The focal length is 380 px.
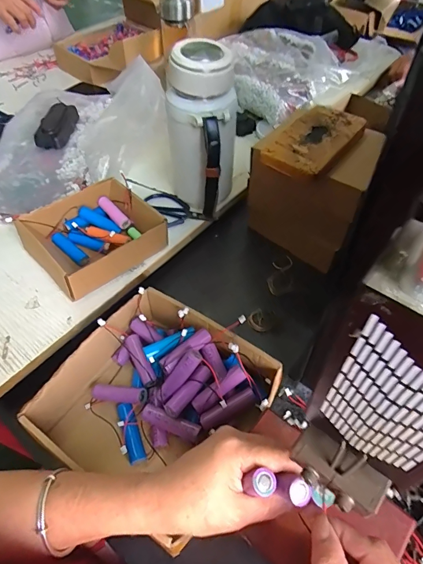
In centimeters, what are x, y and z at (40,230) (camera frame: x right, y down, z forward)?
(-24.8, -7.5, 55.2)

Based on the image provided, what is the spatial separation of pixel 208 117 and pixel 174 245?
0.614 feet

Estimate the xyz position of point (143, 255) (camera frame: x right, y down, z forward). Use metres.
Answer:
(-0.098, -0.037, 0.541)

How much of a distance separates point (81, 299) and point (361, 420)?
40.1cm

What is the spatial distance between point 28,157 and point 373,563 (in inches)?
27.03

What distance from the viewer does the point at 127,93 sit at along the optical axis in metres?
0.57

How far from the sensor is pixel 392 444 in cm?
18.6

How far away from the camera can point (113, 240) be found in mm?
533

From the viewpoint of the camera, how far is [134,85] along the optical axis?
578 mm

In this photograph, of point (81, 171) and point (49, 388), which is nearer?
point (49, 388)

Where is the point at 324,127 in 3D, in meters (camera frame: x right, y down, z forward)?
(0.150, -0.205, 0.504)

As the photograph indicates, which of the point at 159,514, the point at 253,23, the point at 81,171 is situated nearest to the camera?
the point at 159,514

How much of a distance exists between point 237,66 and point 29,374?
2.568 feet

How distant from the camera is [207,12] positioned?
96.7 cm

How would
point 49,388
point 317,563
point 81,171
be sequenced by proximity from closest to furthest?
1. point 317,563
2. point 49,388
3. point 81,171

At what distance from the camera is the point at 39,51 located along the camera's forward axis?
101.0 cm

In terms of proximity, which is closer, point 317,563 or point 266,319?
point 317,563

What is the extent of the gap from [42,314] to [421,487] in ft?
1.52

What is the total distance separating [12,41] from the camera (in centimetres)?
98.0

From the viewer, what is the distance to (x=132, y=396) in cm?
42.4

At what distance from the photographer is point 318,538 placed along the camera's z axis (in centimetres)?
24.5

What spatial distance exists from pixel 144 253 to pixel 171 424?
0.793 feet

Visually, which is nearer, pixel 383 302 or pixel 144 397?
pixel 383 302
